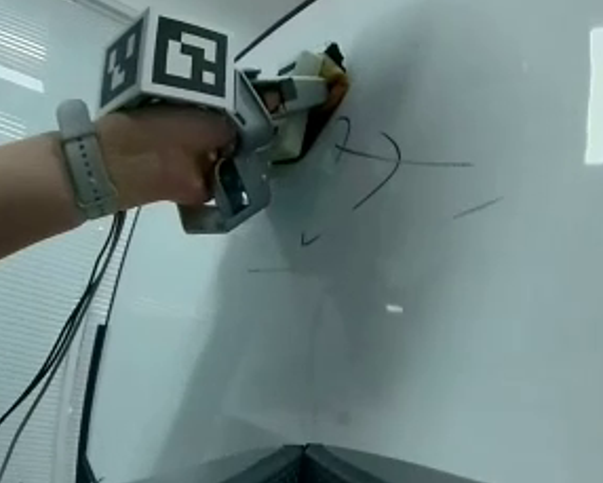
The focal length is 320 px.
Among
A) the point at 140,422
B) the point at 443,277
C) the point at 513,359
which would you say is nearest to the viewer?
the point at 513,359

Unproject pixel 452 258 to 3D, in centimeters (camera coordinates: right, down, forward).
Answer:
(8.4, 0.8, 16.7)

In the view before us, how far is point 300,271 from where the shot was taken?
255 millimetres

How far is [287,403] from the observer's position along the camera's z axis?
0.213m

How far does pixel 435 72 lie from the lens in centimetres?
22.7

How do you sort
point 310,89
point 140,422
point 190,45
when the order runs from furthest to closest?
point 140,422 > point 310,89 > point 190,45

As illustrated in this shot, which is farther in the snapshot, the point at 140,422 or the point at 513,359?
the point at 140,422

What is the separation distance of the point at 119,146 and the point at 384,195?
185 millimetres

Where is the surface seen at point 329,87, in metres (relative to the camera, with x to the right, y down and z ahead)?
(0.026, -0.150, 0.299)

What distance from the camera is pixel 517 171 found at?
0.509 ft

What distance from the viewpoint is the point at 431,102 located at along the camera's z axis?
220 millimetres

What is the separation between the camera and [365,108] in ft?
0.891

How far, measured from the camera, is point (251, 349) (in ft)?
0.866

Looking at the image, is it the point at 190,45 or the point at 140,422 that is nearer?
the point at 190,45

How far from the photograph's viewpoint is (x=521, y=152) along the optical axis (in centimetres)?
15.7

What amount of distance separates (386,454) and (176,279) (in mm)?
368

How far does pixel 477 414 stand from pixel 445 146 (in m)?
0.162

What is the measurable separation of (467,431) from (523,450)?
29 millimetres

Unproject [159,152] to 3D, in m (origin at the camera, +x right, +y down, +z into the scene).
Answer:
(-0.100, -0.064, 0.215)

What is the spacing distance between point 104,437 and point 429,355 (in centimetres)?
64.5

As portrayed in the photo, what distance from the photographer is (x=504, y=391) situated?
12.0 cm

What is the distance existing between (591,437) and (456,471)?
6.5cm
